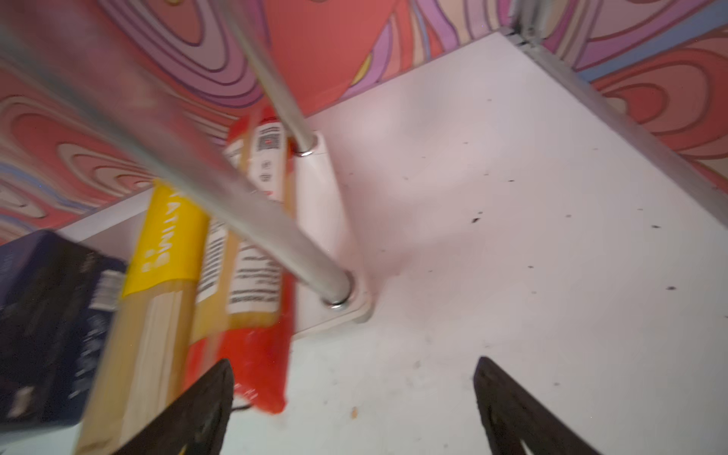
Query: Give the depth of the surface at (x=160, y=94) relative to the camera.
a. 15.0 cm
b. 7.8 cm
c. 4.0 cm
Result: b.
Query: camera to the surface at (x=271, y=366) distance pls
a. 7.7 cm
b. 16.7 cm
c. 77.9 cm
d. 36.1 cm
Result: b.
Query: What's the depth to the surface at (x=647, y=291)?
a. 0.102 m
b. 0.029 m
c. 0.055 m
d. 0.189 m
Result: d.
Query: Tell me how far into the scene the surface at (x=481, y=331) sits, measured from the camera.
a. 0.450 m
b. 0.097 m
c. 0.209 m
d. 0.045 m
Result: c.
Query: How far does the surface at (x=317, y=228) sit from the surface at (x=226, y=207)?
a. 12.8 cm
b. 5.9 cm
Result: a.
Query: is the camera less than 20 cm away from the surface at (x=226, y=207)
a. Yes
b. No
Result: a.
